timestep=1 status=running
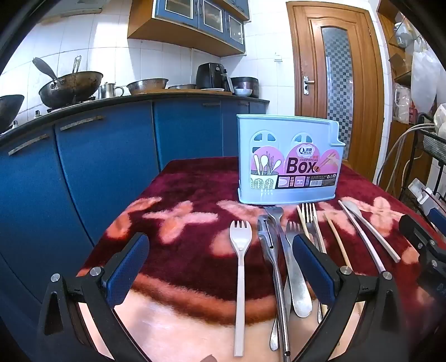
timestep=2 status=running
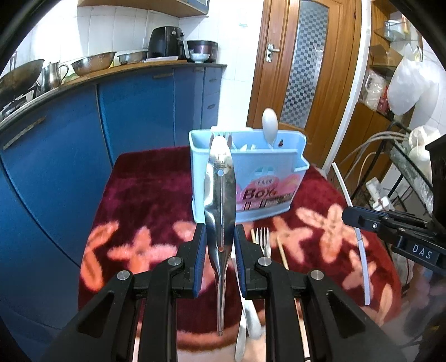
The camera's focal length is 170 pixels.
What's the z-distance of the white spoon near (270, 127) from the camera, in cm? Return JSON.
{"value_cm": 25.4}
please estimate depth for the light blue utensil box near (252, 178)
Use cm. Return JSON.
{"value_cm": 23.3}
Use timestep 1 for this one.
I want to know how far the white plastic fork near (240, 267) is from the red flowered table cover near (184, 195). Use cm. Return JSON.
{"value_cm": 19.0}
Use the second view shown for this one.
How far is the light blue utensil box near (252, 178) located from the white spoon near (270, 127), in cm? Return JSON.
{"value_cm": 9.2}
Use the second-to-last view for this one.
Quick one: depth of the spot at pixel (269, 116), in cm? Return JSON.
{"value_cm": 22.3}
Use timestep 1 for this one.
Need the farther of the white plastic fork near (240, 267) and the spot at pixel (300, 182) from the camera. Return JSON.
{"value": "spot at pixel (300, 182)"}
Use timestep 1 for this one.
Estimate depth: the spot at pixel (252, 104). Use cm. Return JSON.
{"value_cm": 127.0}
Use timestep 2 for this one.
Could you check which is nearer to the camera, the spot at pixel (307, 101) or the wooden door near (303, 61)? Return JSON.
{"value": "wooden door near (303, 61)"}
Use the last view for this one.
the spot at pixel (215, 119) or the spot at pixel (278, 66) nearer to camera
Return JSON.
{"value": "spot at pixel (278, 66)"}
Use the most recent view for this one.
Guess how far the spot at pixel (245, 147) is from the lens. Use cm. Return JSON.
{"value_cm": 27.3}
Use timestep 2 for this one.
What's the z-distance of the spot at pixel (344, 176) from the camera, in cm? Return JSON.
{"value_cm": 107.1}
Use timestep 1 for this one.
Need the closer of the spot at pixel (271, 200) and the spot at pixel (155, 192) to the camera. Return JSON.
{"value": "spot at pixel (271, 200)"}
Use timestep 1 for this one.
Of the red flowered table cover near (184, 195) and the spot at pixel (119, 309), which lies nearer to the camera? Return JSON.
{"value": "spot at pixel (119, 309)"}
